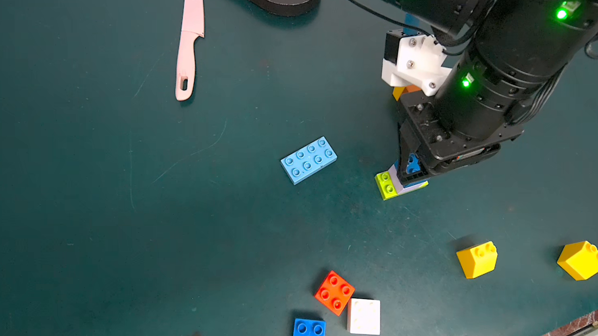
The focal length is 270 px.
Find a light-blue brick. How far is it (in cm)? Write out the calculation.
Position in the image: (308, 160)
Edge pixels: (287, 173), (330, 146)
Size in the image = √((330 - 287)² + (173 - 146)²) = 51 px
True size ≈ 6.2 cm
Distance = focal length × true size / size in the image = 270 × 6.2 / 51 = 32.8 cm
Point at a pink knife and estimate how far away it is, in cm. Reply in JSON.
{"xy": [189, 39], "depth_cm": 35.3}
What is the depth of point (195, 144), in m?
0.32
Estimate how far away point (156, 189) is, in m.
0.30
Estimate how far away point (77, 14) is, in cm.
34.2
